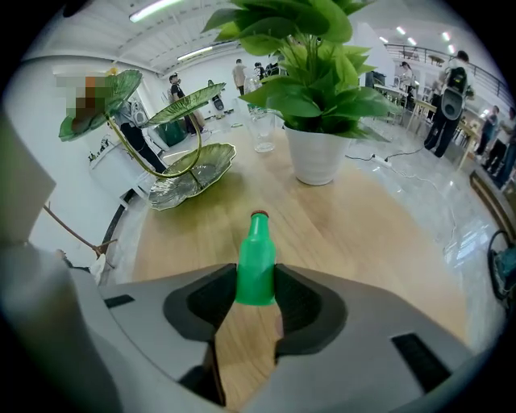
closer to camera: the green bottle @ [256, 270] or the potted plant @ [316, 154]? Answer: The green bottle is the nearer one.
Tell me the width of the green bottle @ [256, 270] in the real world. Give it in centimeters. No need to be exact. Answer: My estimate is 3cm.
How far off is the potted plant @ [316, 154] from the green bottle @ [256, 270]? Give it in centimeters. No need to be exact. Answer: About 16cm apart.
